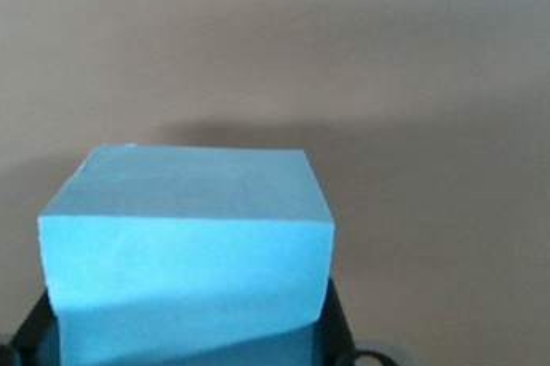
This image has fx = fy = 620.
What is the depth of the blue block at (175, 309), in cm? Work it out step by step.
Actual span ≈ 5.4 cm
Endpoints: (53, 309), (320, 309)
Apparent span = 320 - 53 = 267 px
Depth = focal length · actual span / apparent span = 620 · 5.4 / 267 = 12.5 cm
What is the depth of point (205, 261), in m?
0.121
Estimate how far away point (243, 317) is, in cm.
12.4
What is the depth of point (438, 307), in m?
0.247
